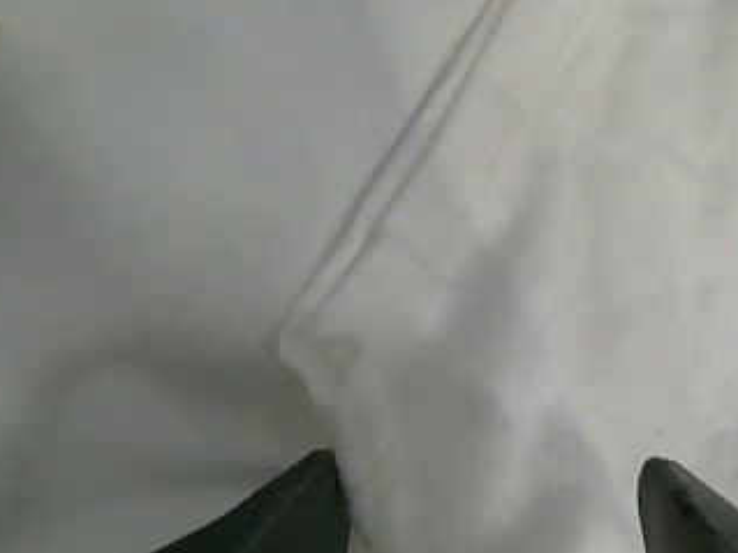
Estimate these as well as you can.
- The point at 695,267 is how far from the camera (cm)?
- Around 20.9 cm.
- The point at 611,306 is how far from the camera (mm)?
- It's roughly 194 mm from the lens.
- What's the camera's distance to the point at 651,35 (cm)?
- Close to 19.9 cm.
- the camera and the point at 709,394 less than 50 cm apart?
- Yes
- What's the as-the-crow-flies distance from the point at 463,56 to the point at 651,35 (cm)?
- Around 5.3 cm.
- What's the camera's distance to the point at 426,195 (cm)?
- Roughly 17.0 cm from the viewpoint.
